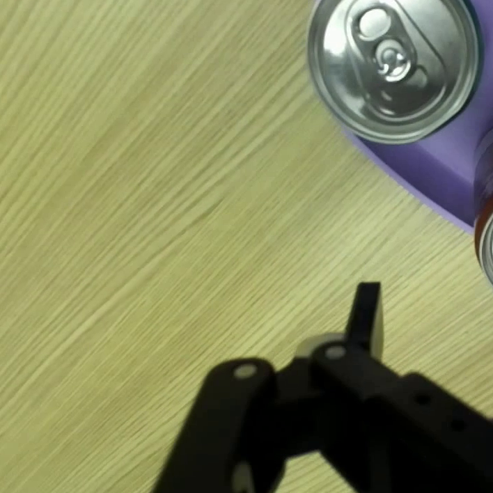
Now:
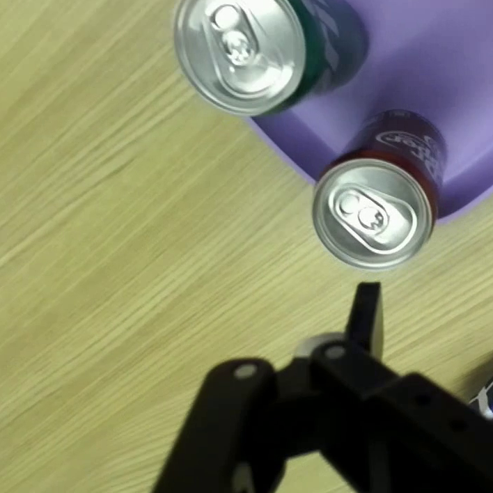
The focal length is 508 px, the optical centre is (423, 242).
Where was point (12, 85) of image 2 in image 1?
[85, 135]
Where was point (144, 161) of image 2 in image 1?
[233, 202]
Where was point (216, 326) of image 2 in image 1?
hidden
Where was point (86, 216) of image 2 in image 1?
[174, 267]
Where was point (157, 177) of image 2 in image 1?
[248, 217]
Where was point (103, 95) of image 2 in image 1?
[184, 134]
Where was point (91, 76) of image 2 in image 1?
[170, 114]
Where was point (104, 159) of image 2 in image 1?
[190, 203]
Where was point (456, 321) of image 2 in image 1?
out of view
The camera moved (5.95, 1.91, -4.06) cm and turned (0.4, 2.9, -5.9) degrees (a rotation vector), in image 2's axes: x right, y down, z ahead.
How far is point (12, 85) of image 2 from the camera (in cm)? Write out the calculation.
Match in image 1: (85, 135)
Lens distortion: small
Without the rotation = (85, 135) rotated by (-0.4, -2.9, 5.9) degrees = (61, 98)
Parallax in x = 61 - 12 = 49 px
Pixels from centre = 61 - 423 = -362 px
Depth = (focal length · move right - pixels from centre · move ahead) / parallax = (508 · 5.95 - (-362) · (-4.06)) / 49 = (3022.6 - 1469.72) / 49 = 1552.88 / 49 = 31.7 cm
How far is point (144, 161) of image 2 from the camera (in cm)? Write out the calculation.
Match in image 1: (233, 202)
Lens distortion: small
Without the rotation = (233, 202) rotated by (-0.4, -2.9, 5.9) degrees = (208, 184)
Parallax in x = 208 - 144 = 64 px
Pixels from centre = 208 - 423 = -215 px
Depth = (focal length · move right - pixels from centre · move ahead) / parallax = (508 · 5.95 - (-215) · (-4.06)) / 64 = (3022.6 - 872.9) / 64 = 2149.7 / 64 = 33.6 cm
